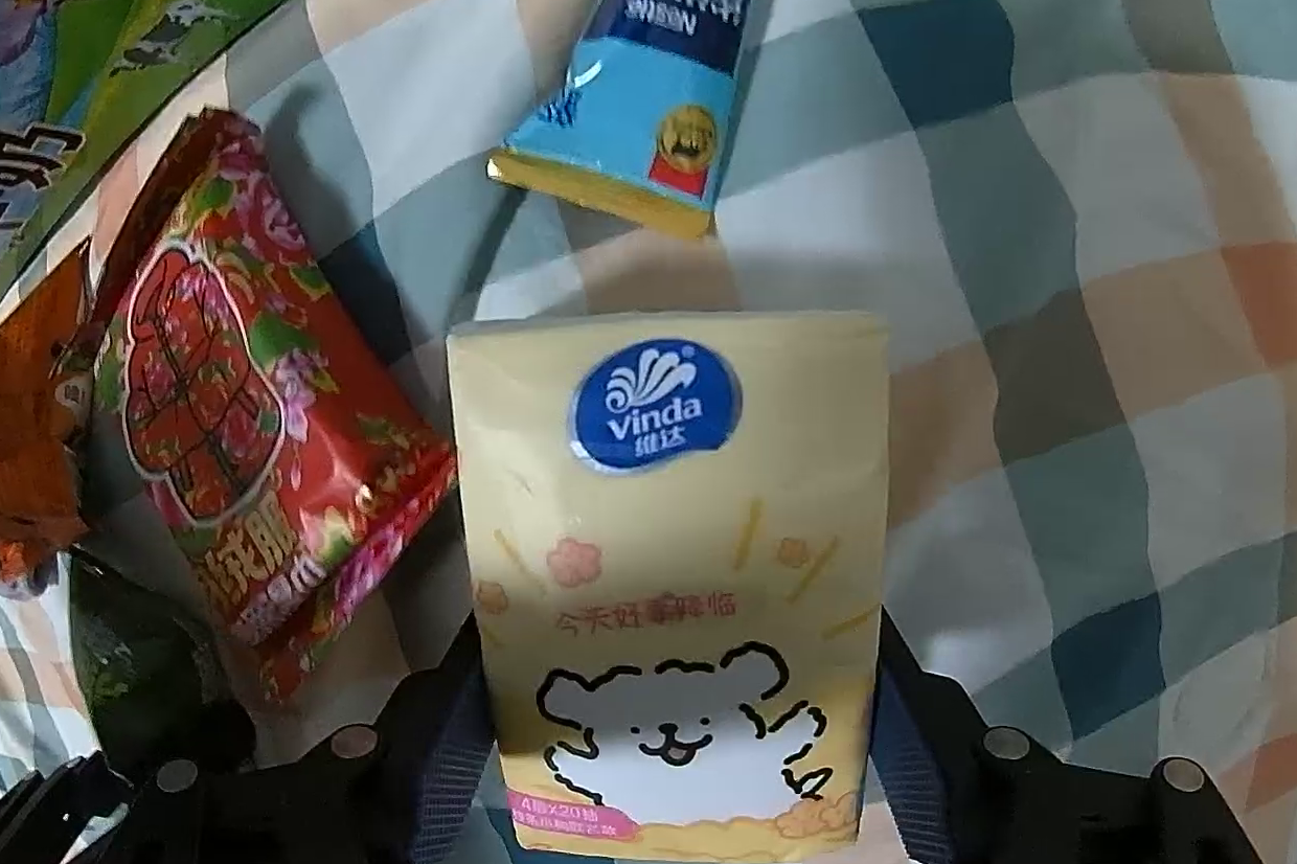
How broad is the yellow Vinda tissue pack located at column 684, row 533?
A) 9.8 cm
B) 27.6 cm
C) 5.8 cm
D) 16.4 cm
C
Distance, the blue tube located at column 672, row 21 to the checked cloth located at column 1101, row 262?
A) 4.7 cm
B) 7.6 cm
B
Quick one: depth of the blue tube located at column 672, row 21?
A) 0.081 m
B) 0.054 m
A
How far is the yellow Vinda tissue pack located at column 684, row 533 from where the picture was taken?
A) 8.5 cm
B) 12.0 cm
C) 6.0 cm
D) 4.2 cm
A
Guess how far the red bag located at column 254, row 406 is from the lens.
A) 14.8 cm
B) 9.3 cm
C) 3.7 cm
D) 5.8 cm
B
